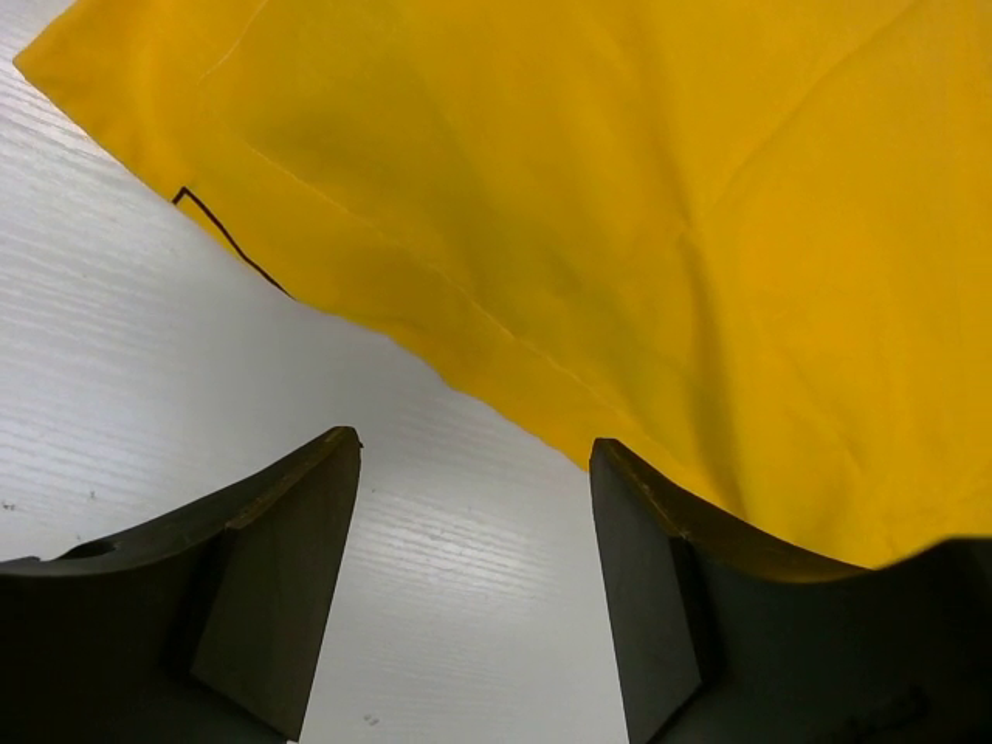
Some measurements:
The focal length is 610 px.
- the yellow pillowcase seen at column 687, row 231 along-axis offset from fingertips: 128 millimeters.
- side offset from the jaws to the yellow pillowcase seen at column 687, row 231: 85 millimeters right.
